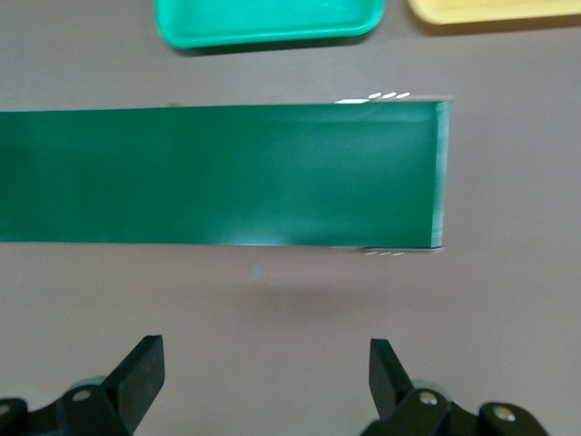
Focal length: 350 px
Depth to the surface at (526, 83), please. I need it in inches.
15.7

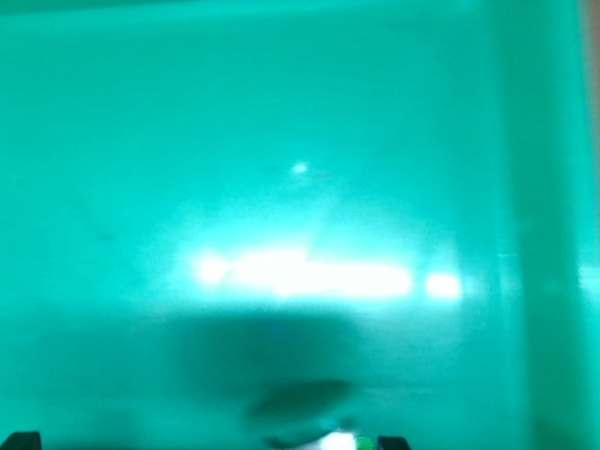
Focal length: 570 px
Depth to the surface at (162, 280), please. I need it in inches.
8.0

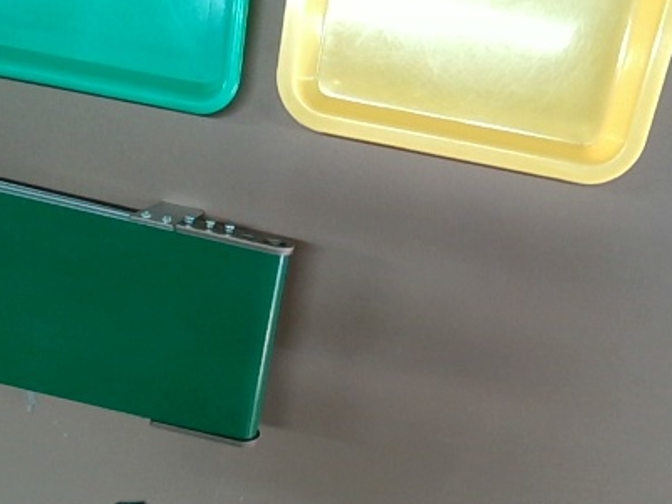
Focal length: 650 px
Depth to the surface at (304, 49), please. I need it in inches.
18.8

